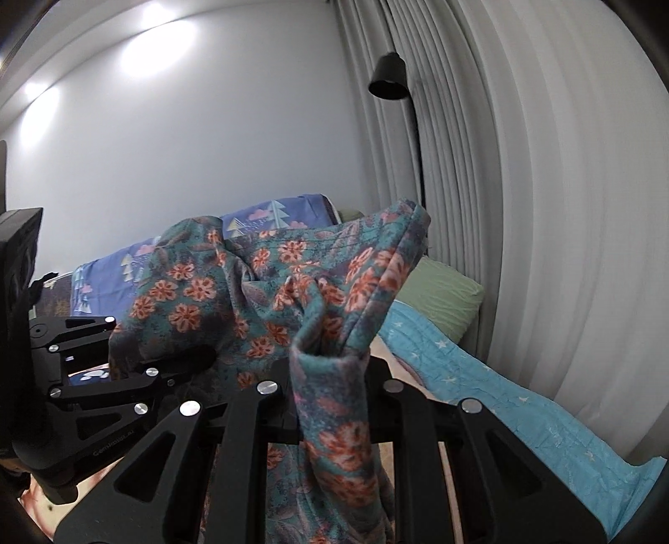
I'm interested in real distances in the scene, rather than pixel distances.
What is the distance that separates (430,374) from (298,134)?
1.275 metres

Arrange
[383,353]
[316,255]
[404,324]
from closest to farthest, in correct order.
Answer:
[316,255] < [383,353] < [404,324]

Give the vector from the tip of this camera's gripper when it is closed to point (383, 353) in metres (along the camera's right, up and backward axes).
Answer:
(0.113, -0.144, -0.404)

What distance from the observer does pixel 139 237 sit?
3.359ft

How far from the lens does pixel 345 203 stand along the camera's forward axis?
54.48 inches

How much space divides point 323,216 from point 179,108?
100.6 cm

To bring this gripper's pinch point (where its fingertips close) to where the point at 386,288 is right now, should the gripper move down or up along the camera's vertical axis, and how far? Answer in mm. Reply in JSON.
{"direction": "up", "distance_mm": 30}

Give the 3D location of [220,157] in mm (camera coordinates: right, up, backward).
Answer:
(-571, 581, -1123)

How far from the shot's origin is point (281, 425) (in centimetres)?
6.8

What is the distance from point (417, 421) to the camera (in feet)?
0.201

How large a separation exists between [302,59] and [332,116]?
0.421 metres

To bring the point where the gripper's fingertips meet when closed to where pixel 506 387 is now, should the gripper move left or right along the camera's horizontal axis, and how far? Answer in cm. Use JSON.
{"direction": "right", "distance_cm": 31.7}

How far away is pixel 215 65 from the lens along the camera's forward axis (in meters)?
0.958

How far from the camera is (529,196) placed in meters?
0.495

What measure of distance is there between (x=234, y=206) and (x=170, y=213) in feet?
1.132

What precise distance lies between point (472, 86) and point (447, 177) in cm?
32.4

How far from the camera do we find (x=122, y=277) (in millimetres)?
907

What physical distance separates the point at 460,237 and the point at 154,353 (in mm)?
850

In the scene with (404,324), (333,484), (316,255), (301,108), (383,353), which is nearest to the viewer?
(333,484)

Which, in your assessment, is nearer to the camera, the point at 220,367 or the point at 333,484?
the point at 333,484

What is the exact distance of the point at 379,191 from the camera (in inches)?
49.20

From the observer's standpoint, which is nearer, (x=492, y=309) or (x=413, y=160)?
(x=492, y=309)

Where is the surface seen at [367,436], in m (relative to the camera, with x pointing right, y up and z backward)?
(0.011, -0.052, -0.068)

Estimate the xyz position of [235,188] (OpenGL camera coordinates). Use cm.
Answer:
(-48.9, 42.0, -118.4)

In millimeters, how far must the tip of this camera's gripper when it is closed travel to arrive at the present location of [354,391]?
61

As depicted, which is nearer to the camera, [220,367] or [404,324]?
[220,367]

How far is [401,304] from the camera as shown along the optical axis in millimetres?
717
